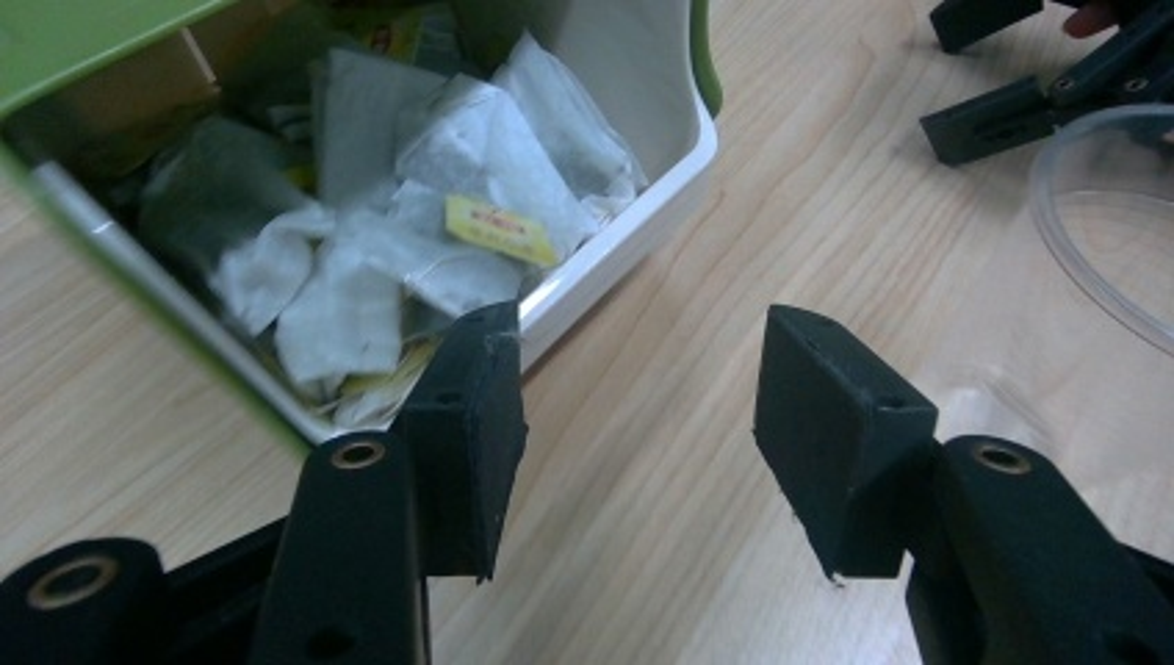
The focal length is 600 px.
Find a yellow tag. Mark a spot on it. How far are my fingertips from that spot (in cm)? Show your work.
Where the fingertips would meet: pixel (638, 373), depth ≈ 11.4 cm
Yellow tag: pixel (494, 228), depth ≈ 14.9 cm
Forward = object depth − fingertip depth = 14.9 − 11.4 = 3.5 cm
Right of the fingertips ≈ -3.3 cm
Down from the fingertips ≈ -3.3 cm
Straight-line distance = √(forward² + right² + down²) = √(3.5² + (-3.3)² + (-3.3)²) = 5.8 cm
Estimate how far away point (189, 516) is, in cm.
17.7
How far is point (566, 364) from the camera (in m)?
0.203
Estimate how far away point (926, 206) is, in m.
0.238
